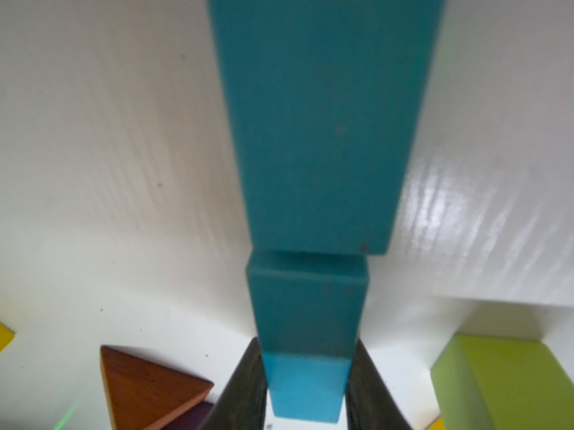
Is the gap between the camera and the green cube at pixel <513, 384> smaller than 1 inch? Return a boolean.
False
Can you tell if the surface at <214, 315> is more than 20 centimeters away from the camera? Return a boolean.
False
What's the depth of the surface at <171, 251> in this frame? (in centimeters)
It's about 8 centimeters away.
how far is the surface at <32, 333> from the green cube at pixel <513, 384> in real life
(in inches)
I'd say 8 inches.
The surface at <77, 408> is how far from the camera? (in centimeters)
Roughly 20 centimeters.
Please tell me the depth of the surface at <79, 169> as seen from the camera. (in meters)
Estimated at 0.07 meters.
